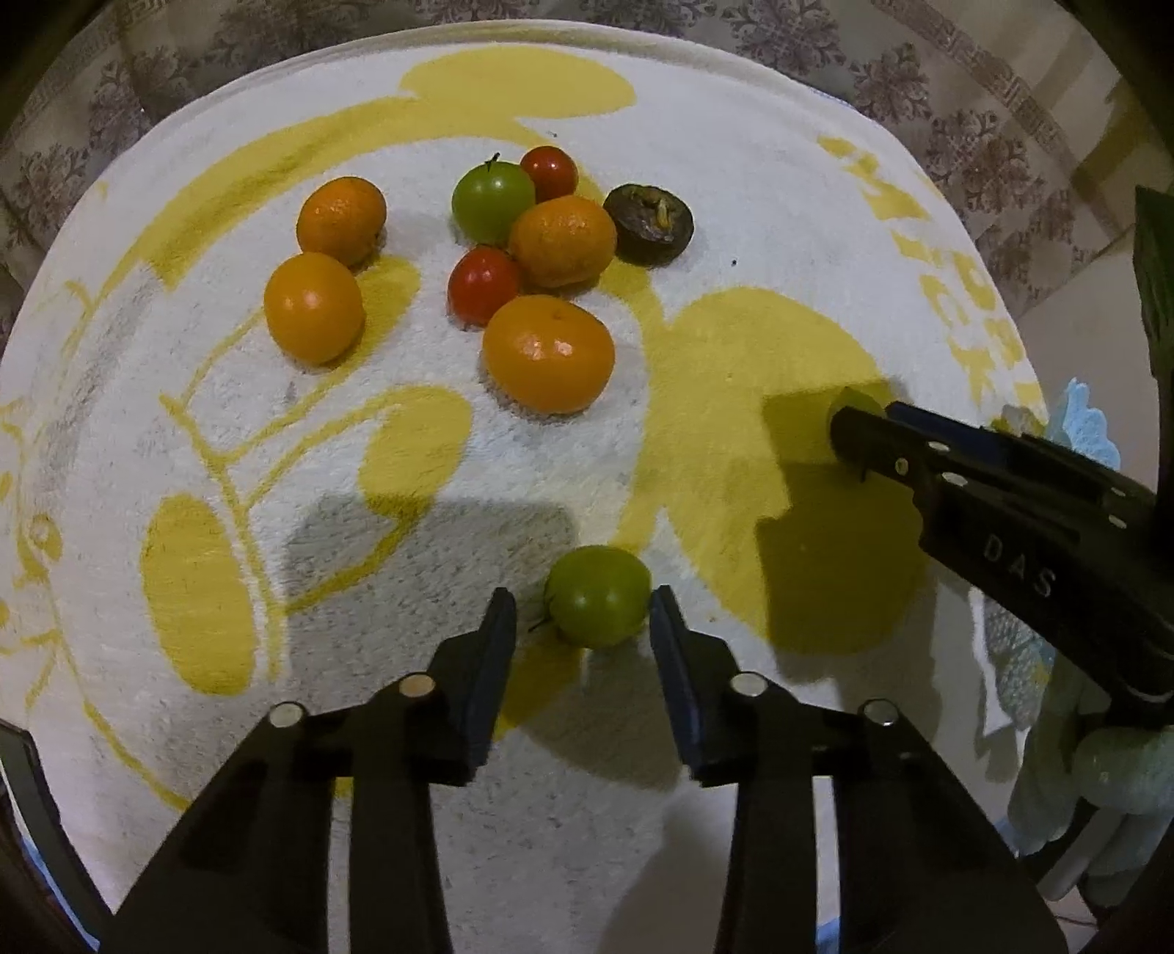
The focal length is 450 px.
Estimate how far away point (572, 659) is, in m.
0.131
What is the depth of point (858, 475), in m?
0.161
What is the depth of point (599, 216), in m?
0.138
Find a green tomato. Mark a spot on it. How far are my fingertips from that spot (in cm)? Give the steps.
Where the fingertips would meet: pixel (581, 600), depth ≈ 13.1 cm
Green tomato: pixel (596, 588), depth ≈ 11.5 cm
Ahead = object depth - fingertip depth = 11.5 - 13.1 = -1.6 cm
Right of the fingertips ≈ 0.4 cm
Down from the fingertips ≈ -0.7 cm
Total distance = sqrt(ahead^2 + right^2 + down^2) = sqrt((-1.6)^2 + 0.4^2 + (-0.7)^2) = 1.8 cm
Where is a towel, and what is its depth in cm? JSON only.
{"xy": [230, 531], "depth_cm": 11.9}
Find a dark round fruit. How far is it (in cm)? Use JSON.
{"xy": [654, 223], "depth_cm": 15.4}
